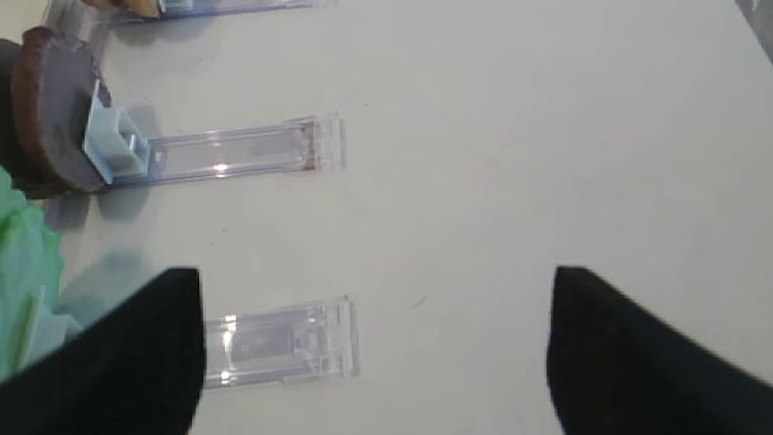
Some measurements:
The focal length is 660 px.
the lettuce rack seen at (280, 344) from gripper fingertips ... 200 mm
